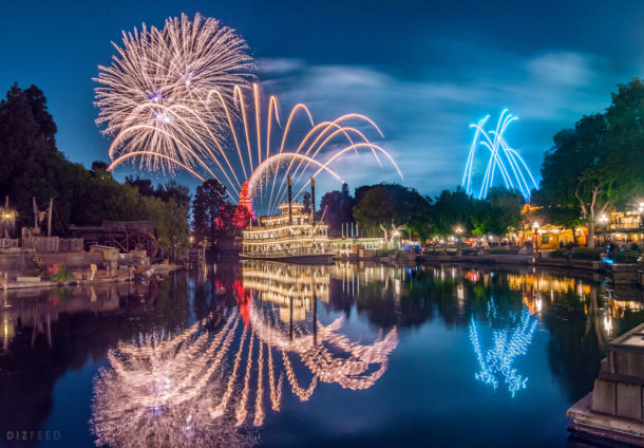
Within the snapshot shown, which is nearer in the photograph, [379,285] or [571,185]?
[379,285]

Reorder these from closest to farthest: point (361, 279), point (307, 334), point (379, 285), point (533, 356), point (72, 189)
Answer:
point (533, 356)
point (307, 334)
point (379, 285)
point (361, 279)
point (72, 189)

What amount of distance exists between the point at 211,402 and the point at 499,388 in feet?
19.2

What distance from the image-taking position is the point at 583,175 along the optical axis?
46.6 meters

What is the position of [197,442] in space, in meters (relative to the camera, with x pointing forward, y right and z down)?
(6.67, -1.90, 3.34)

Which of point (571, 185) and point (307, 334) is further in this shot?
point (571, 185)

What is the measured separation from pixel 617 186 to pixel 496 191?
32.3 metres

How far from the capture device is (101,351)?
12.5 metres

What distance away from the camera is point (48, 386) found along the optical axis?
9484 mm

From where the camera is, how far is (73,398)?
343 inches

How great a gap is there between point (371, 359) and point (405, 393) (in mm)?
2469

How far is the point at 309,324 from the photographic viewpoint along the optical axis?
16.3 meters

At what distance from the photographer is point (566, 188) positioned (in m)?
51.5

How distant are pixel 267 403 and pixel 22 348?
8.86 meters

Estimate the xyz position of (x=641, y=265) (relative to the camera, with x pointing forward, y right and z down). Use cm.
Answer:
(2625, 1925, 251)

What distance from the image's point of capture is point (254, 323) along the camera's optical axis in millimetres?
16438

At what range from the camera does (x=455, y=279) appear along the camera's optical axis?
35.1 m

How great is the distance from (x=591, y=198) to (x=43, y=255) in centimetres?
5449

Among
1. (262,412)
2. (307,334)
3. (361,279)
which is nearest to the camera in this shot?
(262,412)

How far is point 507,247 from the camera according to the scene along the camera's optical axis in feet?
216

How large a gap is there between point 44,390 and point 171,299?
1498 cm

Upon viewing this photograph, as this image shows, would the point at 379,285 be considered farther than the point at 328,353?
Yes

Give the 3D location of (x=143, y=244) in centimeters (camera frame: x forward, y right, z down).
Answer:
(4731, -1944, 224)
